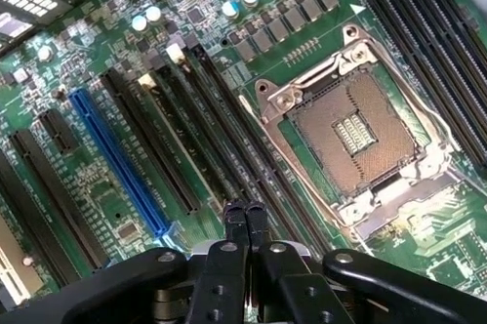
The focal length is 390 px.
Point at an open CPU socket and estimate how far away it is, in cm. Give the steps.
Position in the image: (355, 136)
Edges: (308, 70), (411, 200)
Span in pixels = sqrt((411 - 308)**2 + (200 - 70)**2) = 166 px
True span ~ 8.7 cm
Depth = focal length * true span / span in pixels = 390 * 8.7 / 166 = 20.4 cm
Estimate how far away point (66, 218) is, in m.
0.21
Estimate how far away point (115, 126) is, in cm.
21.6
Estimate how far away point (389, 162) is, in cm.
20.5
